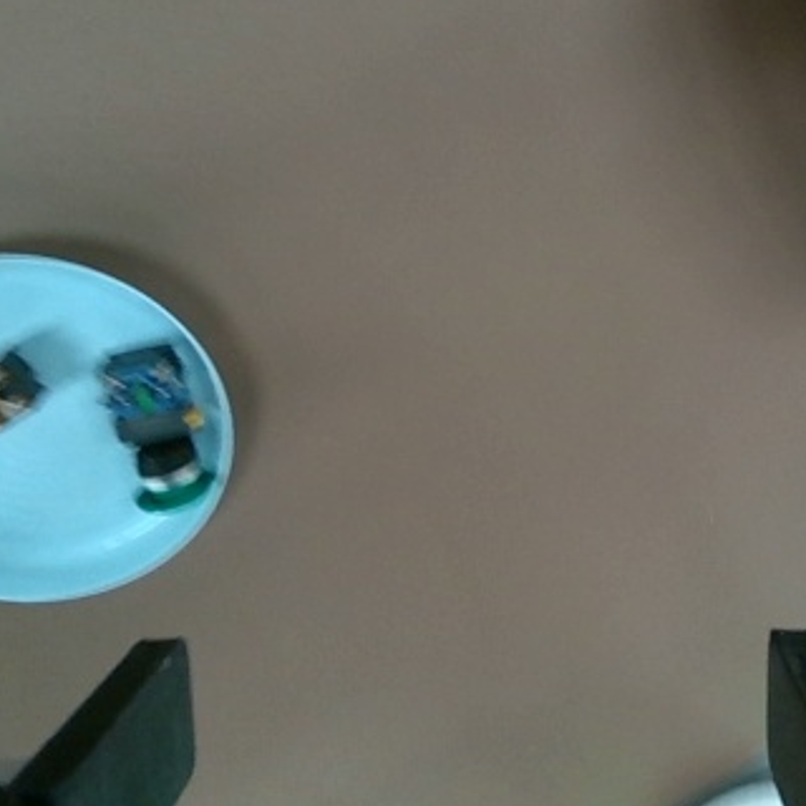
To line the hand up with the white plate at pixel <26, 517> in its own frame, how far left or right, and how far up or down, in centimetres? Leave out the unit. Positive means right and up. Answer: [-25.8, -8.7]
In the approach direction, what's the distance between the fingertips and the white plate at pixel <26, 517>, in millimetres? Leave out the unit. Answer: 327
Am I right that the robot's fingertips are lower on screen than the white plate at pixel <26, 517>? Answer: yes
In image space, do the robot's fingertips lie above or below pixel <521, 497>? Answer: below
